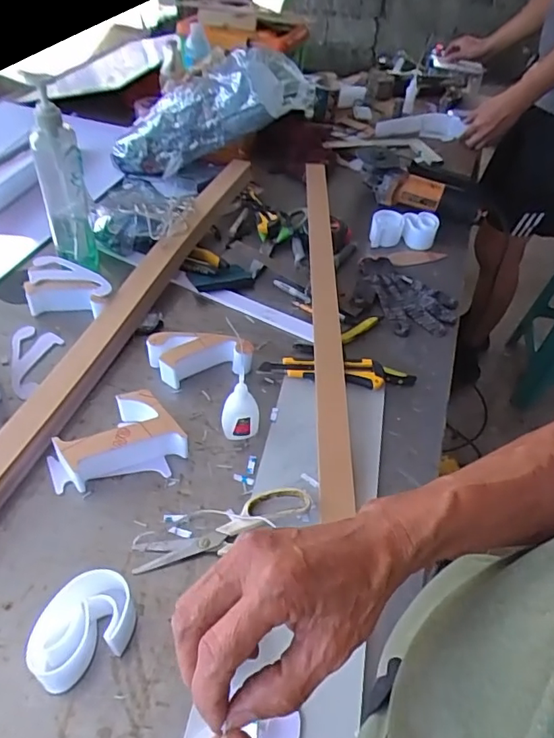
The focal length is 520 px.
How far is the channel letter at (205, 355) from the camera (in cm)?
70.7
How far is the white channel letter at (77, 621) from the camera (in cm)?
45.5
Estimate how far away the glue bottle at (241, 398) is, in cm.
60.9
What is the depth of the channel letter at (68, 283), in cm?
77.6
